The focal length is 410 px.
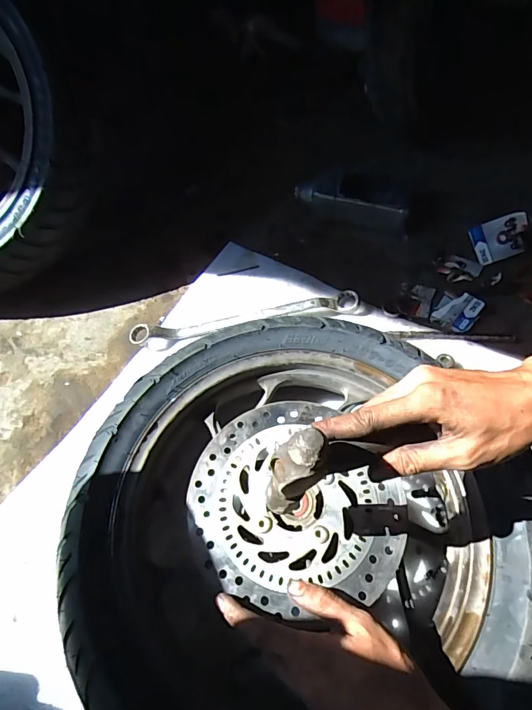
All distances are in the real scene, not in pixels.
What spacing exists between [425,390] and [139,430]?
12.93 inches

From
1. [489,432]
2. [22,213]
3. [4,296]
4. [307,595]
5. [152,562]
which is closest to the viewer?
[489,432]

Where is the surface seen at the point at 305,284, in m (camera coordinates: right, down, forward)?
(0.066, -0.118, 0.689)

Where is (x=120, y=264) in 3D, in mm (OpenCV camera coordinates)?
(-251, -157, 717)

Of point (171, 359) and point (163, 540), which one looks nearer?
point (163, 540)

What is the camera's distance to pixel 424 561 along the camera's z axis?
46.7 cm

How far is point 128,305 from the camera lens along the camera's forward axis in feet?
2.292

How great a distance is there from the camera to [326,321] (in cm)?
53.5

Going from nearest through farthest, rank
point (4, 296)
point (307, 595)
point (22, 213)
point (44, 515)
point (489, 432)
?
point (489, 432), point (307, 595), point (44, 515), point (22, 213), point (4, 296)

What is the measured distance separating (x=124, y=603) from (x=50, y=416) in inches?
11.95

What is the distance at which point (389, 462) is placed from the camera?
12.16 inches

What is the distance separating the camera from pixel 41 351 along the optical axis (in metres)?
0.658

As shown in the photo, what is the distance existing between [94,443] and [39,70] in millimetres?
514

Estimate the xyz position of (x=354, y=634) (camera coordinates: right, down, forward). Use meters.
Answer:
(0.070, 0.223, 0.331)

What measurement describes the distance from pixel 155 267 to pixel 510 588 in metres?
0.666

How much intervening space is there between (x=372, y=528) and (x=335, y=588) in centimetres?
6.4

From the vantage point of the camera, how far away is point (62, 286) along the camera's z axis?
700 millimetres

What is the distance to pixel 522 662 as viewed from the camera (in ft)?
1.116

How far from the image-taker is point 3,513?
520mm

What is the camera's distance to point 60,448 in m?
0.569

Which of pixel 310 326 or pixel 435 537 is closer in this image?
pixel 435 537

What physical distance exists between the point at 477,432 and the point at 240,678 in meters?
0.308

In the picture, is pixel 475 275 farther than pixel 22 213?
Yes
